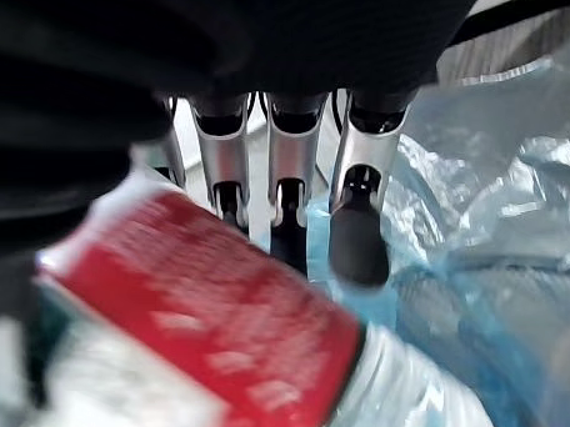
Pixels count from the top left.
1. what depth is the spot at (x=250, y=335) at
Looks like 70 millimeters.
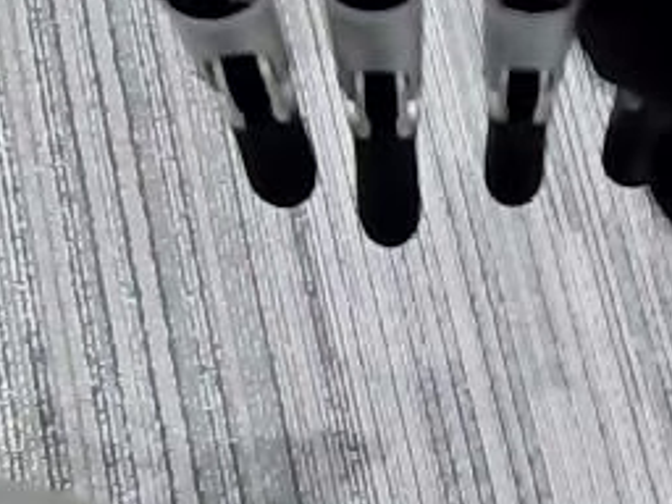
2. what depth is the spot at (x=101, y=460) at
Looks like 370 millimeters.
